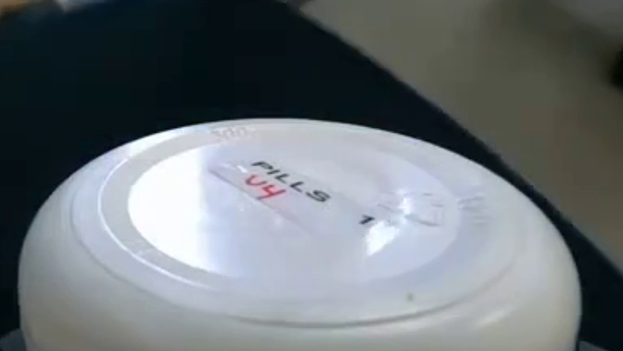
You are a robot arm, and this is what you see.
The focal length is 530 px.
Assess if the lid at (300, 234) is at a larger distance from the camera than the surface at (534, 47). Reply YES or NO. NO
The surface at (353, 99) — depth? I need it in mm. 332 mm
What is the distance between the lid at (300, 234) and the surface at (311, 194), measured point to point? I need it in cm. 1 cm
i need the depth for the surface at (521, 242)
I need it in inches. 3 in
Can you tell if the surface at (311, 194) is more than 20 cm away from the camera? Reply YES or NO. NO
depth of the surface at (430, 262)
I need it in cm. 6 cm
